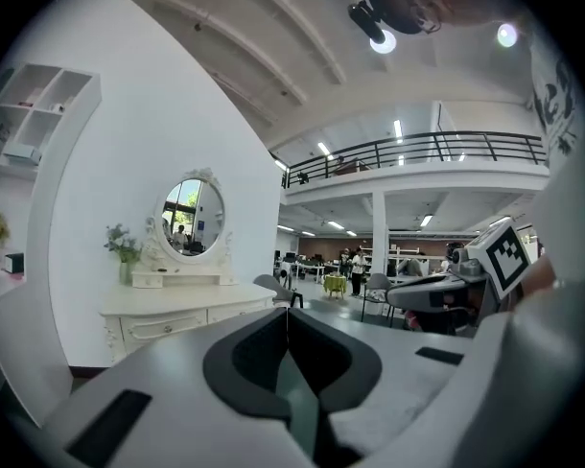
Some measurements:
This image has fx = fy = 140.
camera depth of the dressing table at 187,304 - 0.55m
d(the point at 315,189, the dressing table at 187,304) - 3.39m
the point at 327,198 camera depth - 3.33m
the point at 349,221 camera range - 4.73m
range the point at 371,193 to the point at 373,178 - 0.30m
